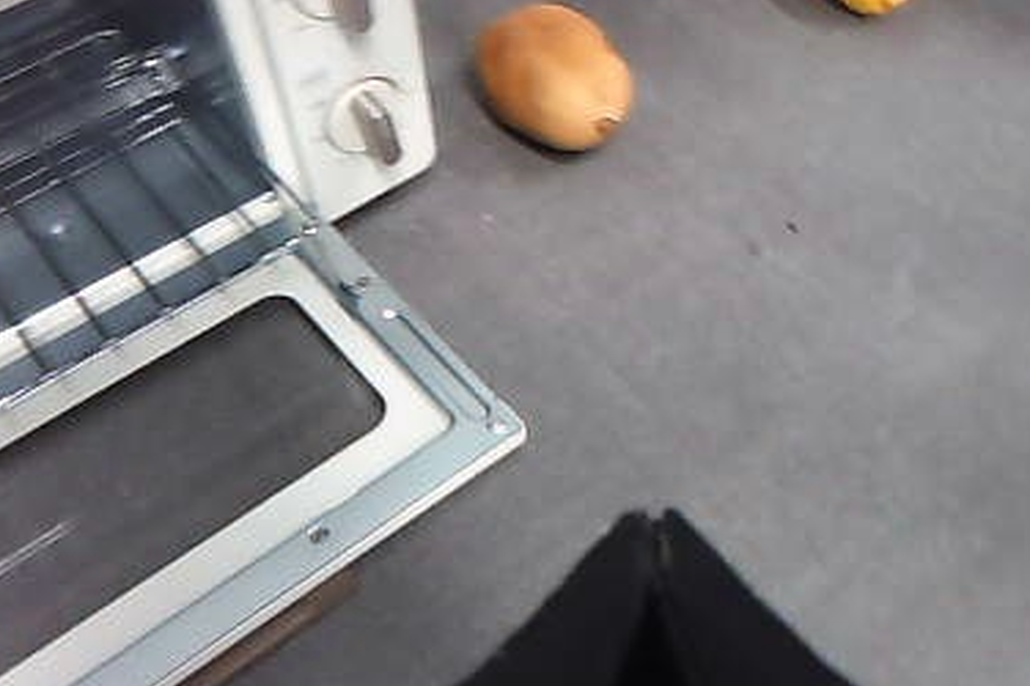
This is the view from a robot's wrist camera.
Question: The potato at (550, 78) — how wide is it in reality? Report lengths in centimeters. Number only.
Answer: 8.5

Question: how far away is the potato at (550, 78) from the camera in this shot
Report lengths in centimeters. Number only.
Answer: 59.4

